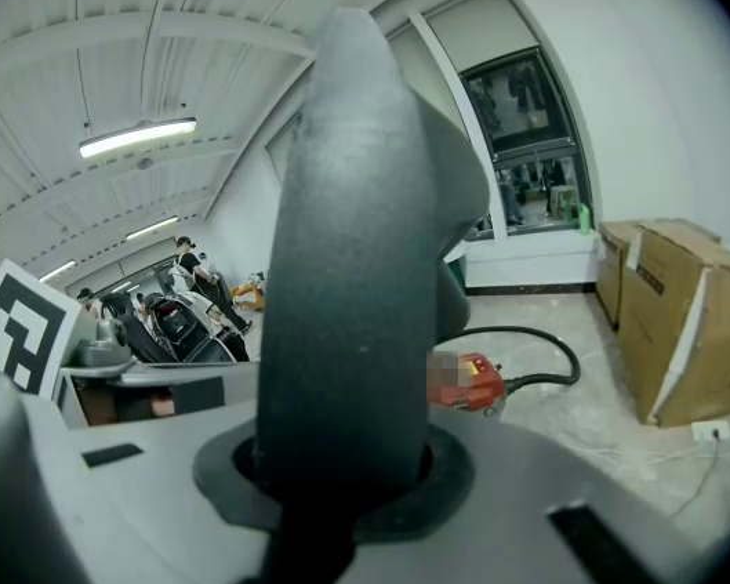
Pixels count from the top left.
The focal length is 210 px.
Measured in 3D, the distance from the dark column at pixel (351, 272) to the point at (229, 286) is 19.6 ft.
Measured in 3D, the distance from the point at (218, 256) to the point at (267, 234) is 8.6 ft.
Measured in 3D, the distance from the point at (493, 319) to the point at (284, 118) is 10.1 ft.
Measured in 3D, the distance from the point at (214, 254) to the point at (233, 129) is 11.6 ft.
